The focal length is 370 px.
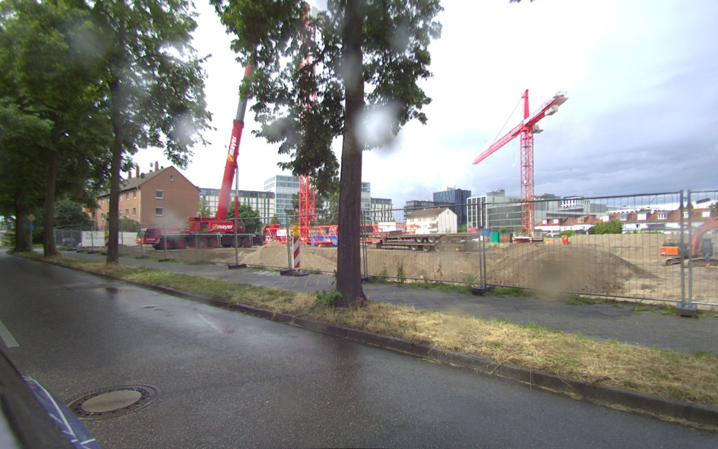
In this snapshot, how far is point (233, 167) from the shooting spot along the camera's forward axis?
5092cm

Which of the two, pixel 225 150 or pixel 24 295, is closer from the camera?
pixel 24 295

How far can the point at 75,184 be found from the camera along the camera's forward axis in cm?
3274

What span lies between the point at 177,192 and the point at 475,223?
6383 cm

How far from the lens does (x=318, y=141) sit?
8.07 meters

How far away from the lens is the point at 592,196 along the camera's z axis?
6.93 meters

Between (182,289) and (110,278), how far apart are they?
18.1 feet

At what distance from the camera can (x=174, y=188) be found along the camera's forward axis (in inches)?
2469

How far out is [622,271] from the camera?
100 ft

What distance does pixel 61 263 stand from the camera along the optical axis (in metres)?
19.5

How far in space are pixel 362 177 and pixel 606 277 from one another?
28.5 metres

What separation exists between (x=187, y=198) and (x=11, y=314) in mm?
61814

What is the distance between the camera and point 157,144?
60.6ft

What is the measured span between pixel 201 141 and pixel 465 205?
14.0 m

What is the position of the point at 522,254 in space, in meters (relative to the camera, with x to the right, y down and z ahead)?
(13.75, 2.48, 30.42)

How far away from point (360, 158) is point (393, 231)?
3.49 m

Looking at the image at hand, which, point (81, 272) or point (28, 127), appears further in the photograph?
point (28, 127)

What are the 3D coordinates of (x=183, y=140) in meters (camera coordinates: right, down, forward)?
(-7.81, -3.70, 17.12)

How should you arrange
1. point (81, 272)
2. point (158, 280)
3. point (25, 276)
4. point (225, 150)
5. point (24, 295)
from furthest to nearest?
point (225, 150), point (81, 272), point (25, 276), point (158, 280), point (24, 295)

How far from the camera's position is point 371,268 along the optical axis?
126 feet

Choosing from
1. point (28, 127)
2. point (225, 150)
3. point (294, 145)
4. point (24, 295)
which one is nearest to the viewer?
point (294, 145)

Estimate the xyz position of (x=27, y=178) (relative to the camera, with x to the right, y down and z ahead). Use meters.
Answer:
(-26.03, -3.46, 29.82)

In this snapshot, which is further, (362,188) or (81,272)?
(81,272)
